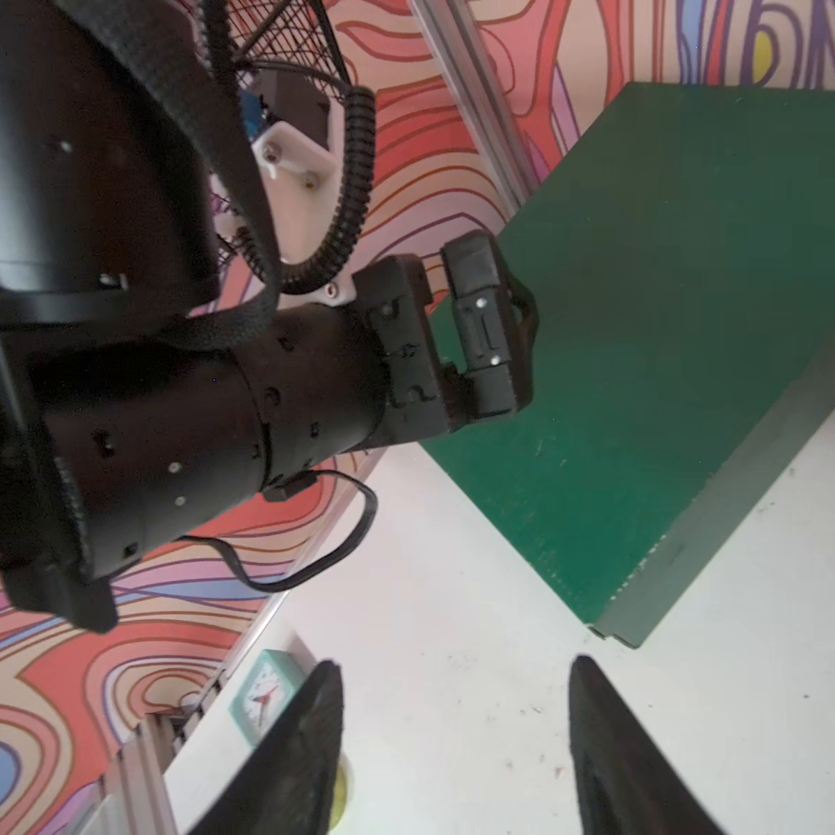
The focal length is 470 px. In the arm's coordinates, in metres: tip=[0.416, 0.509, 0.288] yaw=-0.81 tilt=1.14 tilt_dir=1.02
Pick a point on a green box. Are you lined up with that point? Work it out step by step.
Green box: pixel (717, 324)
Where the gripper would land if it went straight down: (674, 744)
Offset right in the image ≈ 0.086 m
Offset up in the image ≈ 0.187 m
Image right, in the arm's axes = (cos(yaw), sin(yaw)) = (cos(-0.81), sin(-0.81)) = (0.689, -0.724)
Image up, in the arm's axes = (-sin(yaw), cos(yaw)) = (0.724, 0.689)
Move = offset right × image right + offset up × image up = 0.086 × (0.689, -0.724) + 0.187 × (0.724, 0.689) = (0.195, 0.067) m
Target = tip + move = (0.416, 0.509) + (0.195, 0.067) = (0.611, 0.576) m
Distance to move = √(0.195² + 0.067²) = 0.206 m
Lined up (within 0.02 m)? 0.206 ≥ 0.02, so no
